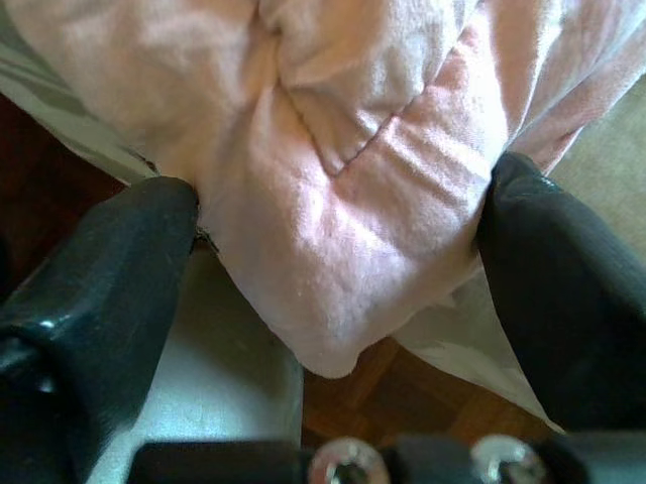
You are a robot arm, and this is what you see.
From the lens, the surface at column 122, row 58 is about 0.082 meters away.
From the lens, the surface at column 563, row 161 is about 0.109 meters away.
The image puts the surface at column 568, row 121 at a depth of 0.096 meters.
